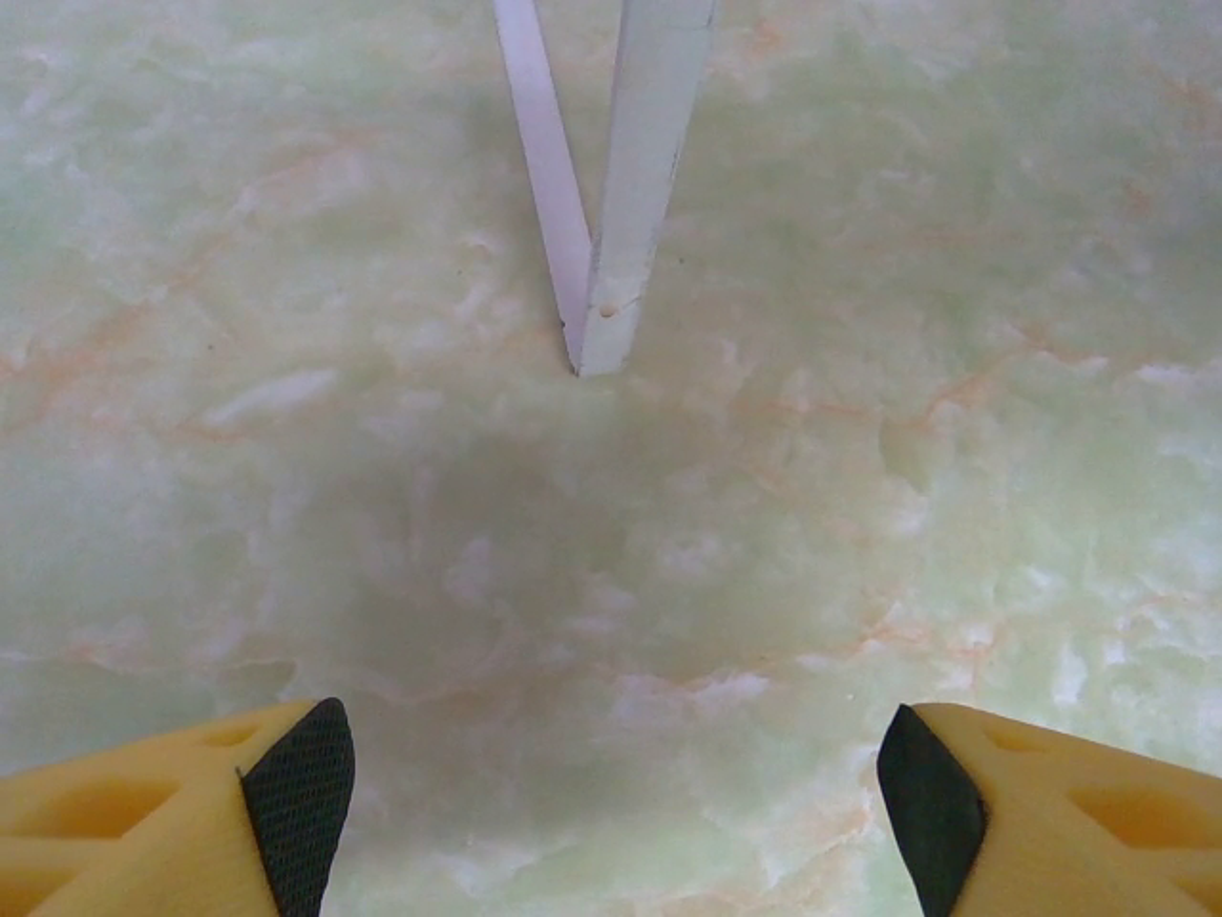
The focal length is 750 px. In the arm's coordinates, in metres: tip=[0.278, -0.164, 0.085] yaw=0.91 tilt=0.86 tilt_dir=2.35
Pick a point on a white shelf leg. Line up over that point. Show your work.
White shelf leg: pixel (606, 230)
Spot straight below the gripper: (572, 705)
Gap right in the picture ~ -0.002 m
Gap up in the picture ~ 0.074 m
Picture right, in the arm's axes = (cos(yaw), sin(yaw)) = (cos(0.91), sin(0.91)) = (0.614, 0.790)
Picture up, in the arm's axes = (-sin(yaw), cos(yaw)) = (-0.790, 0.614)
Move = gap right * picture right + gap up * picture up = -0.002 * (0.614, 0.790) + 0.074 * (-0.790, 0.614) = (-0.060, 0.044) m
Goal = tip + move = (0.278, -0.164) + (-0.060, 0.044) = (0.218, -0.120) m
Distance to move = sqrt((-0.060)**2 + 0.044**2) = 0.074 m
Lined up already (within 0.02 m)? 0.074 >= 0.02, so no
